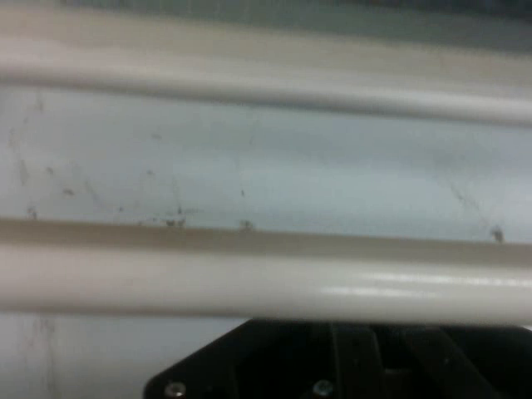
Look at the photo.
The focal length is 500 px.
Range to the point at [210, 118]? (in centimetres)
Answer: 27.3
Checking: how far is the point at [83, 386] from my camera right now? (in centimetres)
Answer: 21.1
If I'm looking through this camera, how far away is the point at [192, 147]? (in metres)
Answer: 0.263
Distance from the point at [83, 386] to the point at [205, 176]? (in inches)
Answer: 4.3
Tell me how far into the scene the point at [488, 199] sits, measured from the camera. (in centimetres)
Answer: 27.0
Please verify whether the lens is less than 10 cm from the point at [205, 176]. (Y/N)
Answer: N
